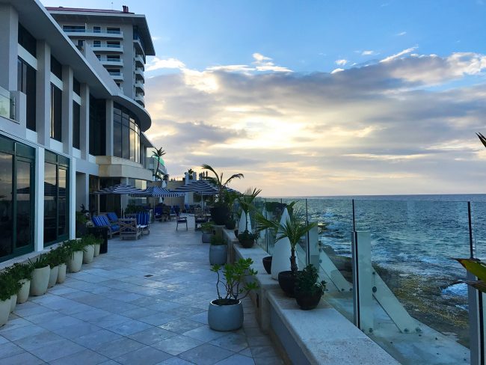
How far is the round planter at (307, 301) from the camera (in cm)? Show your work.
Edges: (295, 297), (321, 297)
Real size ≈ 26.9 cm
Size in the image = 321 - 295 = 26 px
Focal length ≈ 340 px
Depth = focal length * real size / size in the image = 340 * 26.9 / 26 = 351.8 cm
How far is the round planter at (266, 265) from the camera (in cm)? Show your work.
Edges: (269, 255), (268, 274)
Real size ≈ 27.0 cm
Size in the image = sqrt((269 - 268)^2 + (274 - 255)^2) = 19 px
Depth = focal length * real size / size in the image = 340 * 27.0 / 19 = 483.2 cm
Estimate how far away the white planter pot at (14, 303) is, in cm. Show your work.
Edges: (14, 294), (12, 312)
Real size ≈ 26.5 cm
Size in the image = sqrt((14 - 12)^2 + (312 - 294)^2) = 18 px
Depth = focal length * real size / size in the image = 340 * 26.5 / 18 = 500.6 cm
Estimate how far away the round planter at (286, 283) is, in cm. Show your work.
Edges: (287, 270), (287, 296)
Real size ≈ 29.6 cm
Size in the image = 296 - 270 = 26 px
Depth = focal length * real size / size in the image = 340 * 29.6 / 26 = 387.1 cm
